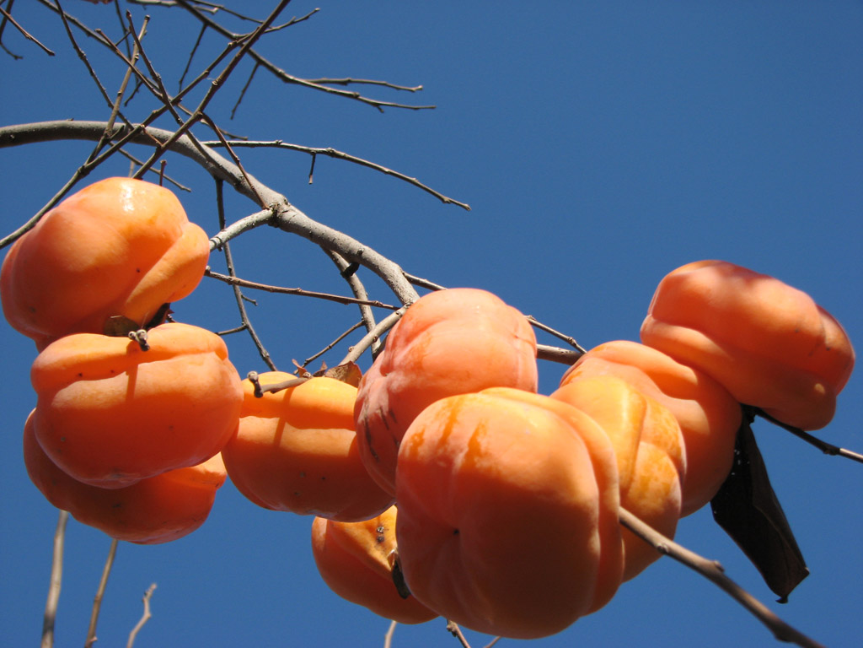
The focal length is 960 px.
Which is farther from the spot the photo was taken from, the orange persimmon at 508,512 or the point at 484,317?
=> point at 484,317
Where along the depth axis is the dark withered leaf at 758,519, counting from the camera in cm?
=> 34.7
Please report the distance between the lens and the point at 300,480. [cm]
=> 36.7
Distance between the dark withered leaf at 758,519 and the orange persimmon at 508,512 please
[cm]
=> 12.7
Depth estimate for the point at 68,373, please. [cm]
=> 33.1
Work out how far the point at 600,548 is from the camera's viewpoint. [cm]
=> 27.5
